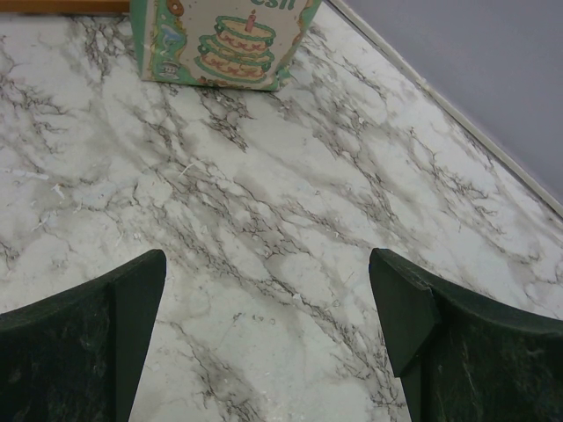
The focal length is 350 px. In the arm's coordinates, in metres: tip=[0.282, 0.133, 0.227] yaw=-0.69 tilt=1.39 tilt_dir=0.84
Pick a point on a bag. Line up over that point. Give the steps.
Bag: pixel (214, 43)
Spot straight below the gripper: (224, 338)
Gap right in the image ≈ -0.041 m
Gap up in the image ≈ 0.304 m
Image right, in the arm's axes = (cos(yaw), sin(yaw)) = (cos(-0.69), sin(-0.69)) = (0.771, -0.637)
Image up, in the arm's axes = (-sin(yaw), cos(yaw)) = (0.637, 0.771)
Move = gap right × image right + gap up × image up = -0.041 × (0.771, -0.637) + 0.304 × (0.637, 0.771) = (0.162, 0.261) m
Goal = tip + move = (0.282, 0.133) + (0.162, 0.261) = (0.444, 0.394) m
Distance to move = √(0.162² + 0.261²) = 0.307 m
Lined up to begin with (within 0.02 m)? 0.307 ≥ 0.02, so no
